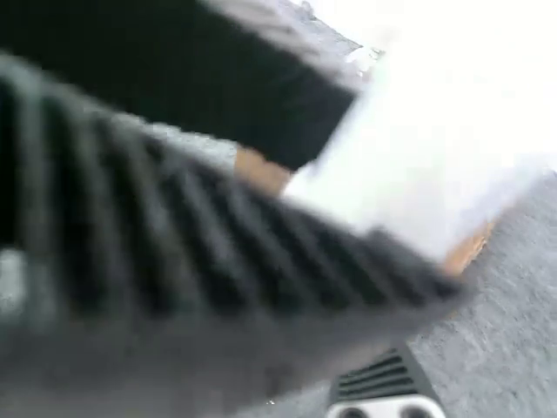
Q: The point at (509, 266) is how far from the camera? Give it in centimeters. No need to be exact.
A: Roughly 30 cm.
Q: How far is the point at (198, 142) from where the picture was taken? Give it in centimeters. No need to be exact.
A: Looks like 31 cm.
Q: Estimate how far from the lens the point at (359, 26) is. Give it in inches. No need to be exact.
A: The point at (359, 26) sits about 20 in away.
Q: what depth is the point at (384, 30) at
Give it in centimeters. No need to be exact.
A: Somewhere near 49 cm.
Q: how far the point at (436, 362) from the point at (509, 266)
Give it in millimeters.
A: Around 118 mm, point to point.
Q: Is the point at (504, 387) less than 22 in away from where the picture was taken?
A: yes
